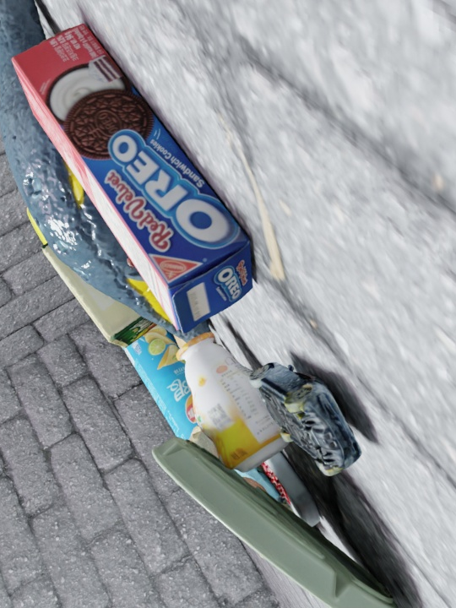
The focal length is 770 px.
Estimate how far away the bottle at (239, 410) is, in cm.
60.8
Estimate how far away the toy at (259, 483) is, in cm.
94.0
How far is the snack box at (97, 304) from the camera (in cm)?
83.7
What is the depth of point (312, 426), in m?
0.428
